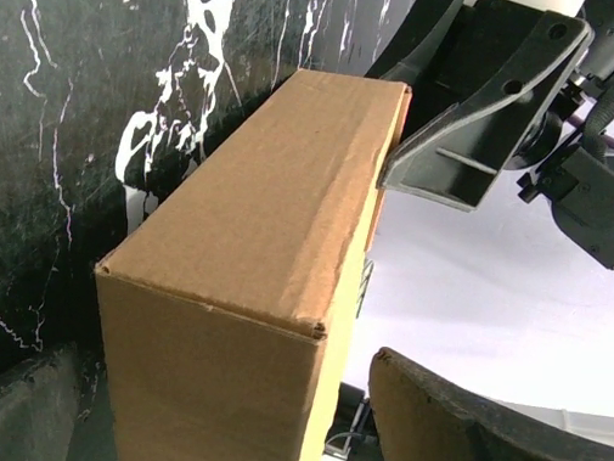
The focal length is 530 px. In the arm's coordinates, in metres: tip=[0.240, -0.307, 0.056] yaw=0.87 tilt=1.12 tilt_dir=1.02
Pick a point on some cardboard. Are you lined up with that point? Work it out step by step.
Cardboard: pixel (227, 282)
Going straight down, the gripper lands at: (103, 310)
Offset right in the image ~ -0.012 m, ignoring height (the point only appears right of the landing spot because of the viewpoint)
Offset up in the image ~ 0.039 m
Image right, in the arm's axes = (cos(yaw), sin(yaw)) = (cos(0.87), sin(0.87)) = (0.645, 0.764)
Image up, in the arm's axes = (-sin(yaw), cos(yaw)) = (-0.764, 0.645)
Move = offset right * image right + offset up * image up = -0.012 * (0.645, 0.764) + 0.039 * (-0.764, 0.645) = (-0.038, 0.016) m
Goal = tip + move = (0.240, -0.307) + (-0.038, 0.016) = (0.202, -0.291) m
Length of the move = sqrt((-0.038)**2 + 0.016**2) = 0.041 m
Lined up (within 0.02 m)? 0.041 >= 0.02, so no
